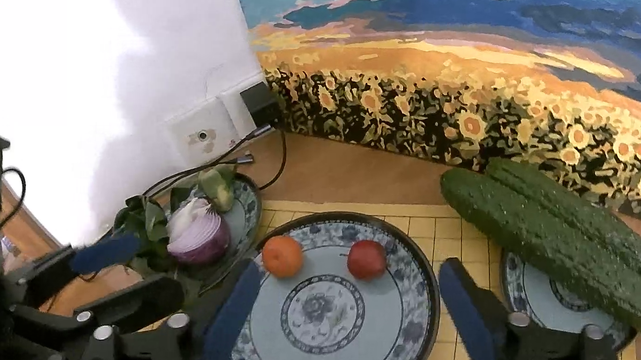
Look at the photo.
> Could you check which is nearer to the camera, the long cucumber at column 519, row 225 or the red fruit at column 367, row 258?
The long cucumber is closest.
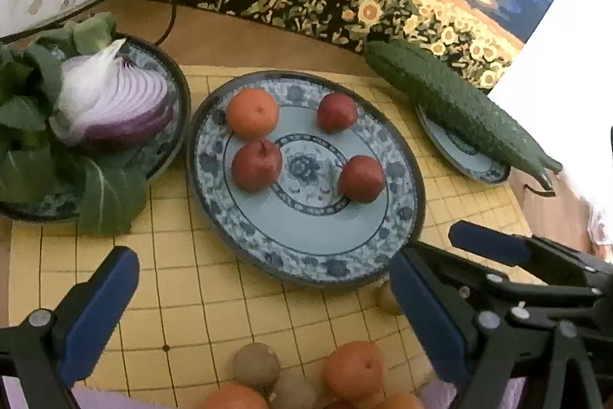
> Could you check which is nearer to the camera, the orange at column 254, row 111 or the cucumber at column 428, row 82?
The orange is closest.
